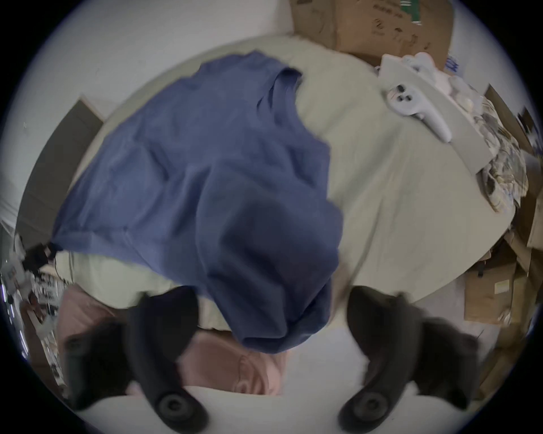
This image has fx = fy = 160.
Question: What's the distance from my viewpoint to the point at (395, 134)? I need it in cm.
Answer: about 14.7 cm

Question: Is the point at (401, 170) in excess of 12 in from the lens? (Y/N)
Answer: N

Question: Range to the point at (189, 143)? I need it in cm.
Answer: about 18.6 cm

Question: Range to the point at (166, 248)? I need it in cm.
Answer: about 14.7 cm

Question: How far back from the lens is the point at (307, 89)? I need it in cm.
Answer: about 18.9 cm

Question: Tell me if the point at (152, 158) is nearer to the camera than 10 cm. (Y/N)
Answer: N

